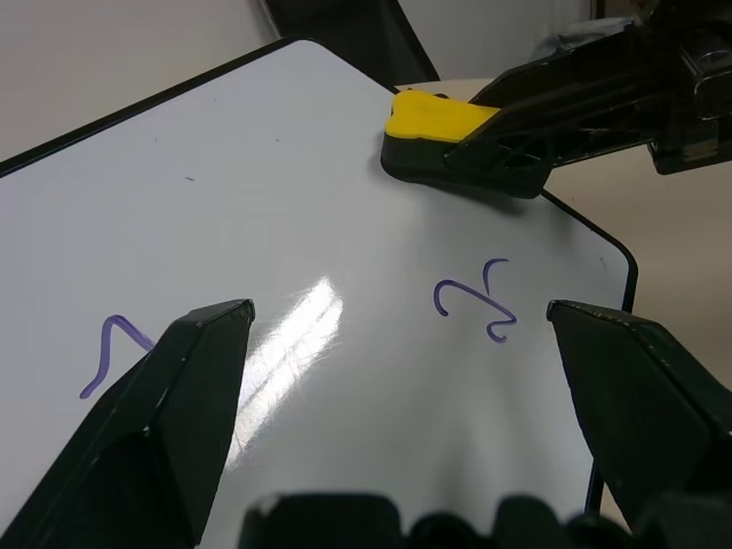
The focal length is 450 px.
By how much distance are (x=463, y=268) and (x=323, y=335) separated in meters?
0.07

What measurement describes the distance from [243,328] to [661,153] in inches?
5.85

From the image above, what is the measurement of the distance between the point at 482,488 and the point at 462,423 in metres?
0.02

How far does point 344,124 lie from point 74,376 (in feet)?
0.48

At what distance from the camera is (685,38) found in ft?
0.43

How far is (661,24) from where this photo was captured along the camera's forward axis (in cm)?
13.3

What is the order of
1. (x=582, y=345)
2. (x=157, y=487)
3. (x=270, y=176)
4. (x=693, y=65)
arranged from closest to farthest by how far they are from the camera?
1. (x=157, y=487)
2. (x=582, y=345)
3. (x=693, y=65)
4. (x=270, y=176)

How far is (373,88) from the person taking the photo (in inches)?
8.73

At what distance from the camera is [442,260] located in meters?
0.18

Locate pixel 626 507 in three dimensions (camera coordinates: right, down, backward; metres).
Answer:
(0.044, 0.039, -0.075)

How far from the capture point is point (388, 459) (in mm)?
121

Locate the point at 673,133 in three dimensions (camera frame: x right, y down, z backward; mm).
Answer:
(99, -46, -143)

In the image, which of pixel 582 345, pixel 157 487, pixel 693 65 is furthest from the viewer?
pixel 693 65

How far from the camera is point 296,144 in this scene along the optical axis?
0.19m

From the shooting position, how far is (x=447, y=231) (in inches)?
7.38

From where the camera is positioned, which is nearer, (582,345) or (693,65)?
(582,345)

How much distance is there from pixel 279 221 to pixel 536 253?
0.368ft

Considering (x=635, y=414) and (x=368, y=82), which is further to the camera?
(x=368, y=82)

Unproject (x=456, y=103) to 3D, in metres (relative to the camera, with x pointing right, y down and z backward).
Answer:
(0.037, -0.071, -0.185)

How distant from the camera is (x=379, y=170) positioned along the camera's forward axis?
0.637 ft

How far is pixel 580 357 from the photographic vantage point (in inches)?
3.63

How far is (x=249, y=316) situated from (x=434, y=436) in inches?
2.53

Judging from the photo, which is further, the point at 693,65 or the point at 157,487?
the point at 693,65
